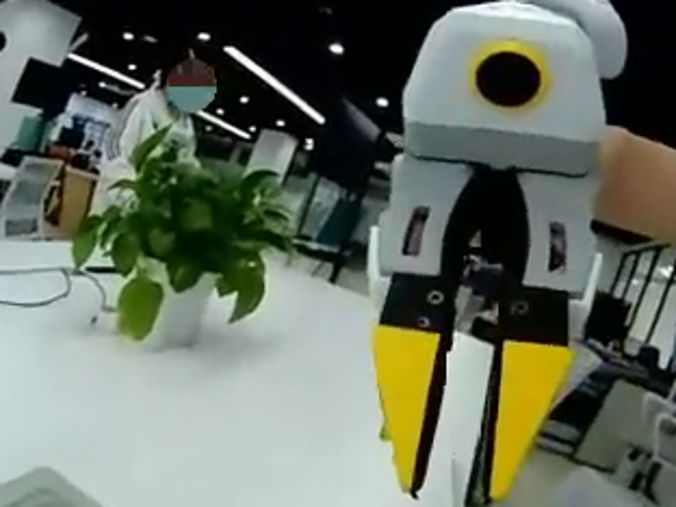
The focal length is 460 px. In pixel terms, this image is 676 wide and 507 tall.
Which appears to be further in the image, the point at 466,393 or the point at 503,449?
the point at 466,393

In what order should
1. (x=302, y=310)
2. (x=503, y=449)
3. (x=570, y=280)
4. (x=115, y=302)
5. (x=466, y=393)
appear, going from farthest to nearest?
(x=302, y=310)
(x=466, y=393)
(x=115, y=302)
(x=570, y=280)
(x=503, y=449)

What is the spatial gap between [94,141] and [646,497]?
19.494 ft

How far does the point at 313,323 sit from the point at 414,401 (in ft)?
3.318

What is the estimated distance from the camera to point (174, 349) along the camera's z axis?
67.5cm

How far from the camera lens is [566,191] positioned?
6.30 inches

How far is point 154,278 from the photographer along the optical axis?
627 millimetres

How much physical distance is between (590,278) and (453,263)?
0.157 ft

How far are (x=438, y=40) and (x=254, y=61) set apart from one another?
5.339m

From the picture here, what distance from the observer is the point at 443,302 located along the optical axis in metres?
0.140

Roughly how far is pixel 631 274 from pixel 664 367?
2000 mm

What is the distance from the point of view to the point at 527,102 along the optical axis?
14.7 cm

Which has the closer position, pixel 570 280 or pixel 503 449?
pixel 503 449

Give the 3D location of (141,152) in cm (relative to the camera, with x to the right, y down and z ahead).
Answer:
(-32.1, -17.1, 68.0)

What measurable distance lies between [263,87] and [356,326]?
15.578 feet

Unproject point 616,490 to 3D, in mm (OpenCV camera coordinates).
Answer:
(191, 164, 244)

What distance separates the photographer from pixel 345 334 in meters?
1.135

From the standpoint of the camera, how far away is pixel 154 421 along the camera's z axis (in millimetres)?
452

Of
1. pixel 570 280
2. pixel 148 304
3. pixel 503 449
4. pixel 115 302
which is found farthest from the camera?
pixel 115 302

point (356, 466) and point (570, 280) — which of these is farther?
point (356, 466)

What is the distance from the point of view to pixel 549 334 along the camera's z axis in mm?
122

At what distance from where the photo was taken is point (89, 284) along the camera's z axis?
0.841 m

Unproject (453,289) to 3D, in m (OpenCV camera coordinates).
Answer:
(0.037, 0.011, 0.144)
